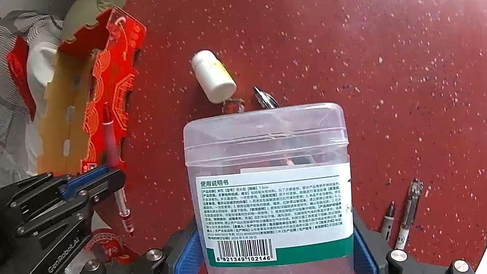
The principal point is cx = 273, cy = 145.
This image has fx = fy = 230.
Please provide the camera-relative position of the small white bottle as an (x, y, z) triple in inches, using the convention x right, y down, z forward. (-2.6, -2.9, 9.8)
